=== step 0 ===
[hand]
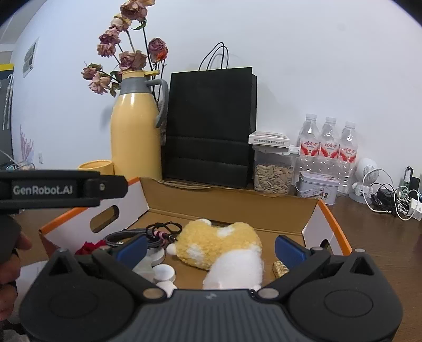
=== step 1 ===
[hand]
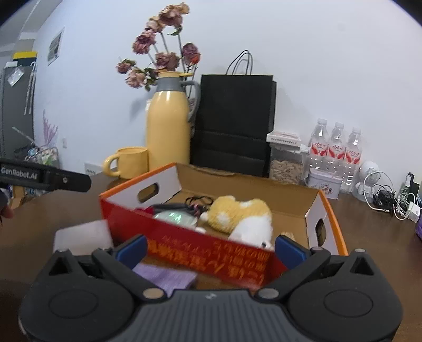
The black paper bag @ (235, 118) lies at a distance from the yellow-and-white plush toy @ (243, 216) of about 39.5 cm.
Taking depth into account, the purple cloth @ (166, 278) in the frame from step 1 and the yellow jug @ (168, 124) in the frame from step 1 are 43.5 cm apart.
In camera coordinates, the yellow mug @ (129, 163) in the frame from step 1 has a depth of 50.8 cm.
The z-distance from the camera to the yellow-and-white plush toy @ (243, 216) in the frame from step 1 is 28.3 cm.
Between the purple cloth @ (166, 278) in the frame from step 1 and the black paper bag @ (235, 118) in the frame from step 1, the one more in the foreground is the purple cloth.
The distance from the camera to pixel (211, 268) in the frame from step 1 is 21.5 cm.
